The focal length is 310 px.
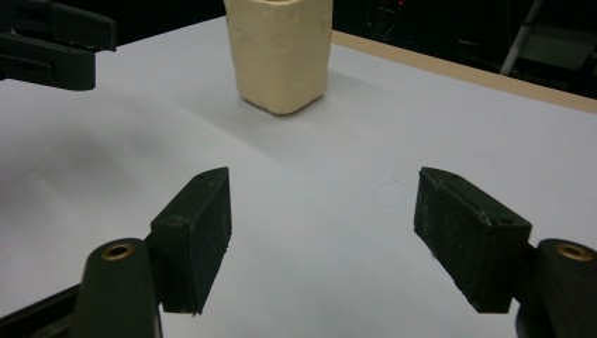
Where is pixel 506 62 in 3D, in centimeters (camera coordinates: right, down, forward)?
(96.8, -49.2, 141.0)

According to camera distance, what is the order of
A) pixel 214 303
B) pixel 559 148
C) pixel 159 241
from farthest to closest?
pixel 559 148, pixel 214 303, pixel 159 241

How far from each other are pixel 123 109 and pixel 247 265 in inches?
9.67

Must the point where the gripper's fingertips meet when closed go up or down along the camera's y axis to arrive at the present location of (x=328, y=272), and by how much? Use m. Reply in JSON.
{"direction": "down", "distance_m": 0.057}

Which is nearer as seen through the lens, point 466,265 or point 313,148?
point 466,265

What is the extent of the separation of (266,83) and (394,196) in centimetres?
15.6

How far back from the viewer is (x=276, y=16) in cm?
24.5

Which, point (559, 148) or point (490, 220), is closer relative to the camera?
point (490, 220)

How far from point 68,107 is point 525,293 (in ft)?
1.365

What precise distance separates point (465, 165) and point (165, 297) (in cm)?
25.7

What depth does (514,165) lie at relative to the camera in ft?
0.844

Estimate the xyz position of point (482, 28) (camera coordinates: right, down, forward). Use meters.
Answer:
(0.963, -0.730, 1.586)

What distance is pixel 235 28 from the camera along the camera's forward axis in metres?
0.279

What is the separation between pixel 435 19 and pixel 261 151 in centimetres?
182.1

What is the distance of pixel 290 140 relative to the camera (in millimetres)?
288

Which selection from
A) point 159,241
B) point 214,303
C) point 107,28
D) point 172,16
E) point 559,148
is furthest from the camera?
point 172,16

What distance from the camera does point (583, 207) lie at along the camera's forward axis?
0.222 meters

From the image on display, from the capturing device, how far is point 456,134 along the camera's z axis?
11.46 inches

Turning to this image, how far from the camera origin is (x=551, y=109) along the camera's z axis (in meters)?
0.323

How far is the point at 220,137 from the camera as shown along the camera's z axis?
29.3 cm

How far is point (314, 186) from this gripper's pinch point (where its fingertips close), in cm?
13.0

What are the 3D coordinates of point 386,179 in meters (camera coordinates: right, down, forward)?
(0.071, 0.009, 0.247)

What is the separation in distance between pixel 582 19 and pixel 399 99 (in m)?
1.589

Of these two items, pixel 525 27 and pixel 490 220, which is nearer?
pixel 490 220

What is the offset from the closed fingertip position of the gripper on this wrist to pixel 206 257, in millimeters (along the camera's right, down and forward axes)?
(-31, 15, -37)

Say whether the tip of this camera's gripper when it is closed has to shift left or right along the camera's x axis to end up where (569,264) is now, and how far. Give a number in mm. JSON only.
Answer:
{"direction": "right", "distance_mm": 44}

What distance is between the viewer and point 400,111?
32.2 cm
